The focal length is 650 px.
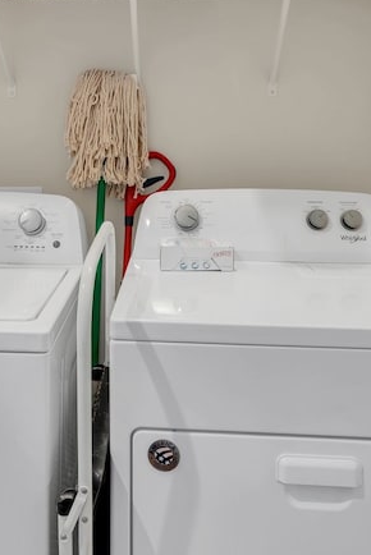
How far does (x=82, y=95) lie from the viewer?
187 cm

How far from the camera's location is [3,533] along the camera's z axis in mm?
1229

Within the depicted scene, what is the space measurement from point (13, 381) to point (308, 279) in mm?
759

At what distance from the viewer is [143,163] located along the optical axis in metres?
1.93

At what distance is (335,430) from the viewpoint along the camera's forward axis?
1.24m

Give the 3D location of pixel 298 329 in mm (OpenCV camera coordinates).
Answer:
(194, 83, 1201)

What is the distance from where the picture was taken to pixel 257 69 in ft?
6.38

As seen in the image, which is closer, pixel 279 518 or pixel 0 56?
pixel 279 518

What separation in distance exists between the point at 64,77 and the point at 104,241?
0.89m

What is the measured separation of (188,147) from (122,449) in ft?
3.38

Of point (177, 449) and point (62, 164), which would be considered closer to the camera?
point (177, 449)

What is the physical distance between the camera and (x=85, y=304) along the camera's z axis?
1.12 meters

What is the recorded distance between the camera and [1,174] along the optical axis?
6.54 ft

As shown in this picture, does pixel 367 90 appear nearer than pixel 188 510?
No

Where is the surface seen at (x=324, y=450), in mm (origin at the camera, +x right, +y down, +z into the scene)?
(236, 291, 1242)

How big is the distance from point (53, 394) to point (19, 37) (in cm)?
120

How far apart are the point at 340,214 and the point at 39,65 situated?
100 centimetres

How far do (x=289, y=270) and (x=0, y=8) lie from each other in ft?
3.86

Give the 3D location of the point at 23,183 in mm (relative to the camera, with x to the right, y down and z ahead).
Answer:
(-514, -298, 2007)

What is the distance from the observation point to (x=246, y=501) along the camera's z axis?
126 centimetres

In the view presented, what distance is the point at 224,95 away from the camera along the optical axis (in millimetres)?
1956
